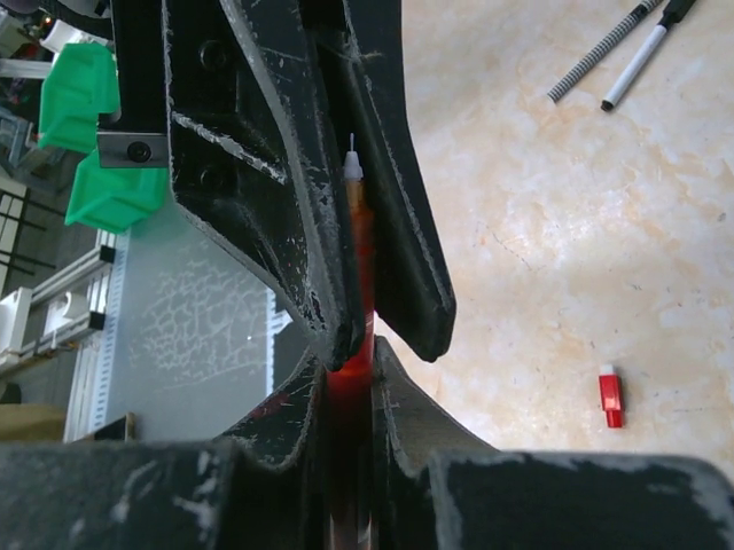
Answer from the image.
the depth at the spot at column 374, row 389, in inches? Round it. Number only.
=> 4
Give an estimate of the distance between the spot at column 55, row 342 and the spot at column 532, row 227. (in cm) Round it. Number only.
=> 80
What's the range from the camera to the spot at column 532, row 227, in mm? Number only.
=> 404
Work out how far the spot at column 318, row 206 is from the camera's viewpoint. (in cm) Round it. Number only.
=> 8
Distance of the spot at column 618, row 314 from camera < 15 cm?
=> no
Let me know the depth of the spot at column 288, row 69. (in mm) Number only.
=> 88
